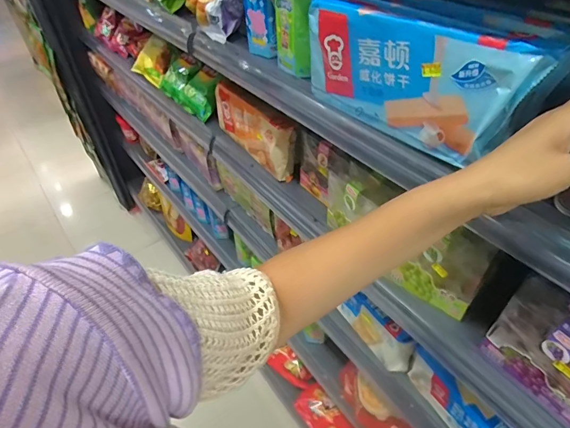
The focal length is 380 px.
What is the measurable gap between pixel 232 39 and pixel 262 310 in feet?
1.770

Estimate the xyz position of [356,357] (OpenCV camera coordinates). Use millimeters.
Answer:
(159, 318, 835)

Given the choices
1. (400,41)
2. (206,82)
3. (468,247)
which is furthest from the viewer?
(206,82)

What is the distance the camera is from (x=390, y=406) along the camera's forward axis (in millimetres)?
806

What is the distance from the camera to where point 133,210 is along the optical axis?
192.0 cm

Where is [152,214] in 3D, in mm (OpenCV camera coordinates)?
(-629, 1, 1792)

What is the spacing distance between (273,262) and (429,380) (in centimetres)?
42.7

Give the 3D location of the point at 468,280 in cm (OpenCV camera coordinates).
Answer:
(23.7, 8.6, 48.6)

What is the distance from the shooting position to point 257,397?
1285 mm

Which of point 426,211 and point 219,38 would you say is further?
point 219,38

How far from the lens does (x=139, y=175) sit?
184.8 centimetres

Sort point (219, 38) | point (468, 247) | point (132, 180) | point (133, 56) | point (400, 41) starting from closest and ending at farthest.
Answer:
point (400, 41) → point (468, 247) → point (219, 38) → point (133, 56) → point (132, 180)

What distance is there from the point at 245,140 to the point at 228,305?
581 mm

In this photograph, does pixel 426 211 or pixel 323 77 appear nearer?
pixel 426 211

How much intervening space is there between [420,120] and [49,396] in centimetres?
37.9

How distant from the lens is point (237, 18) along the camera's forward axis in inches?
26.04

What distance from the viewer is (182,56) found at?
97.5 cm

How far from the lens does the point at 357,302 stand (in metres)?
0.721

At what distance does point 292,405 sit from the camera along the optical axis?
125.3cm

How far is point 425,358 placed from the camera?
2.080 ft

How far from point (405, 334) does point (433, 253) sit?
23.0cm

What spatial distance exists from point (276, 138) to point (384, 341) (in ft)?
1.377
